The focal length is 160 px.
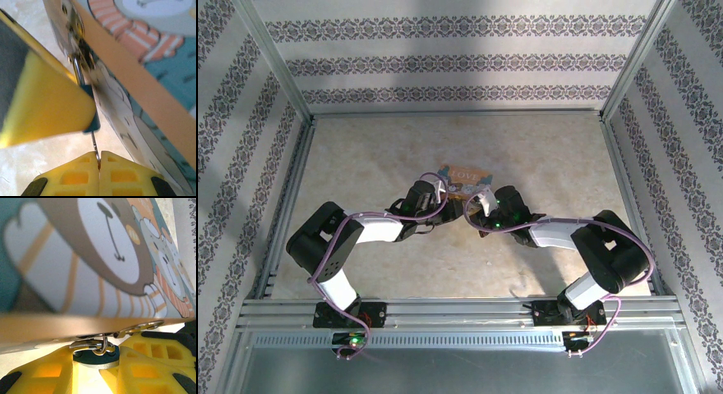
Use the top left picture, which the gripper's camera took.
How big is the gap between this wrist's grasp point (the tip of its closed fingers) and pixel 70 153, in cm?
5.8

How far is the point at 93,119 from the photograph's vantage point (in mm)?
82

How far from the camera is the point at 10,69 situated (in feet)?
0.16

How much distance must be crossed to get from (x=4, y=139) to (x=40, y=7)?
26.5cm

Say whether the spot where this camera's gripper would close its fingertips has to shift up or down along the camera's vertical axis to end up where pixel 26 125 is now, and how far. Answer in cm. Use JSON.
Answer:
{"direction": "up", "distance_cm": 2.7}

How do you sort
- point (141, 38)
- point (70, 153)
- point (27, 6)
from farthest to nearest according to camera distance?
point (27, 6) → point (70, 153) → point (141, 38)

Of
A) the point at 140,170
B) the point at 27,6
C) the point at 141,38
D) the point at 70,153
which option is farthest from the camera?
the point at 27,6

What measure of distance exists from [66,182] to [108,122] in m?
0.08

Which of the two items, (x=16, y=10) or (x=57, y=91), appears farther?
(x=16, y=10)

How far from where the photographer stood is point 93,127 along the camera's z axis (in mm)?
82

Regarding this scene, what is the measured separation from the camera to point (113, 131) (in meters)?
0.14

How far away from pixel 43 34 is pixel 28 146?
0.499 ft

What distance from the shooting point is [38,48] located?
0.10 meters

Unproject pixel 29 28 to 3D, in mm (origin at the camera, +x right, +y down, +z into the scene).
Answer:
(-102, -104, 240)

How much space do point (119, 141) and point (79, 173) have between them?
0.232 ft

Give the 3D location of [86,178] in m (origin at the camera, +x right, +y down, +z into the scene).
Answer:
(-0.005, 0.034, 0.068)

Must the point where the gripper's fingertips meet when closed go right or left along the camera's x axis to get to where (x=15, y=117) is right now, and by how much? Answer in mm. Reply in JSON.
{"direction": "left", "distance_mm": 28}

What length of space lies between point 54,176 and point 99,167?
0.02 metres

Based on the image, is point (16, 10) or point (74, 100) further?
point (16, 10)

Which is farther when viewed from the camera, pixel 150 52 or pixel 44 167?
pixel 44 167

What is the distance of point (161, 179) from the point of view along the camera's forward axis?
0.06 meters

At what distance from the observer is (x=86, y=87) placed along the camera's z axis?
87 millimetres

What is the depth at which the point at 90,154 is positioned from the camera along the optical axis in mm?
86

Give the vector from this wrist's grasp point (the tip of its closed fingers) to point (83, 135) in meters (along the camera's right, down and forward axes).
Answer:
(-0.013, -0.002, 0.054)

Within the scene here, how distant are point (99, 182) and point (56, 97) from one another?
0.04 metres

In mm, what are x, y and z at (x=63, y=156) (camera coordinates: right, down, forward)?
(-32, 53, 145)

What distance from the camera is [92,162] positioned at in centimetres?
7.6
